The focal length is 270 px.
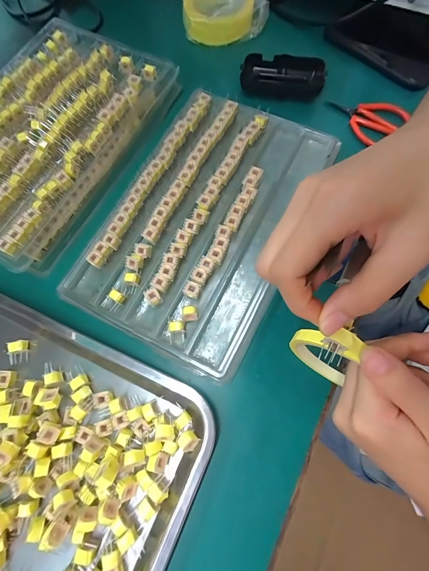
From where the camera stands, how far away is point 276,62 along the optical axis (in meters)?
0.376

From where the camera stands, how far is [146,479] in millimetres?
241

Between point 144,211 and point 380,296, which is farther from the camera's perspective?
point 144,211

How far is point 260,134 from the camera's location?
34.9 cm

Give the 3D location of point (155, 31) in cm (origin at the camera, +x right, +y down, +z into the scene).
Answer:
(-10.9, -47.0, 50.4)

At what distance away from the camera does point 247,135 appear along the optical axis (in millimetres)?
336

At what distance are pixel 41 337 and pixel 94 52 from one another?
1.196 ft

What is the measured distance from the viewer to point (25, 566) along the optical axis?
0.238 meters

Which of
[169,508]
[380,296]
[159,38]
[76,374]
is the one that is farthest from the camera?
[159,38]

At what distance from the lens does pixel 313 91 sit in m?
0.364

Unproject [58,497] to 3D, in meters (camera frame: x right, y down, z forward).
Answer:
(-0.133, 0.181, 0.232)

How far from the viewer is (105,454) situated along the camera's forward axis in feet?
0.798

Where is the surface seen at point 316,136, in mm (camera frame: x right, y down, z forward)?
(129, -189, 343)

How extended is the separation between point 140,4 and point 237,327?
1.989 ft

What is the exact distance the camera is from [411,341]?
18.3 cm

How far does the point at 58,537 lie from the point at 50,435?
0.248ft

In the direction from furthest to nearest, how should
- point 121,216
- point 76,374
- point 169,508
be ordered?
point 121,216 > point 76,374 > point 169,508

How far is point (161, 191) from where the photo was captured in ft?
1.129

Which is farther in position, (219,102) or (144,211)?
(219,102)

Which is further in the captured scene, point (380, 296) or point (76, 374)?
point (76, 374)

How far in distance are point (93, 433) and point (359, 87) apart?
0.570m

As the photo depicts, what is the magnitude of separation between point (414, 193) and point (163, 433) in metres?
0.251
